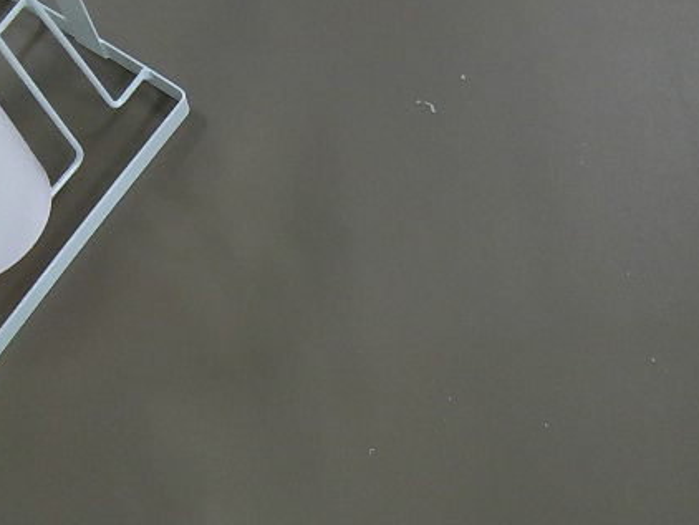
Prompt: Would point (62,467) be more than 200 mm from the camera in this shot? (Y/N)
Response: Y

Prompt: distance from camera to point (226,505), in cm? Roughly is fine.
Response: Approx. 35 cm

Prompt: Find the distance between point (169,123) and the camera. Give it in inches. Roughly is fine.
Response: Approx. 16 in

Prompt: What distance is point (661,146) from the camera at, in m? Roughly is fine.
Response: Approx. 0.42 m

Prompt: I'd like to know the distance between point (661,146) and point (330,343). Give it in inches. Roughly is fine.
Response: Approx. 8 in

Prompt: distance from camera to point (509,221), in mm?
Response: Approx. 404 mm

